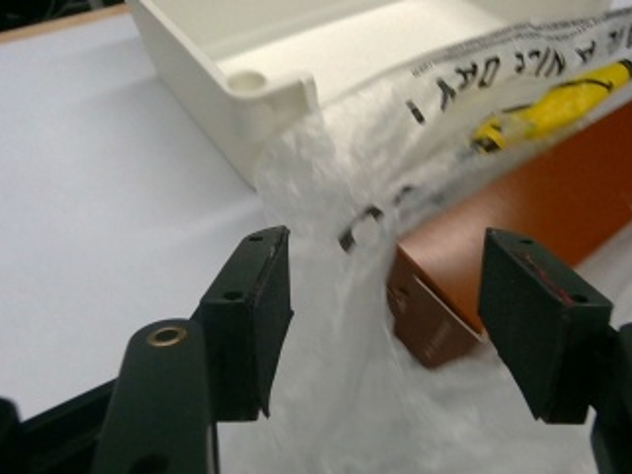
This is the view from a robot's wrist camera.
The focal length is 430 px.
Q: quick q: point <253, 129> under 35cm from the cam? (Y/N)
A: Y.
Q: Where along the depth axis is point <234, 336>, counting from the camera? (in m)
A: 0.073
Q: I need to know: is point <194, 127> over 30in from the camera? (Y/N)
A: N.
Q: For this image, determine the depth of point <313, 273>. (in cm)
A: 19.0
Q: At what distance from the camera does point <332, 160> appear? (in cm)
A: 18.6
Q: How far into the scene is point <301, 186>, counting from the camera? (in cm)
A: 19.0
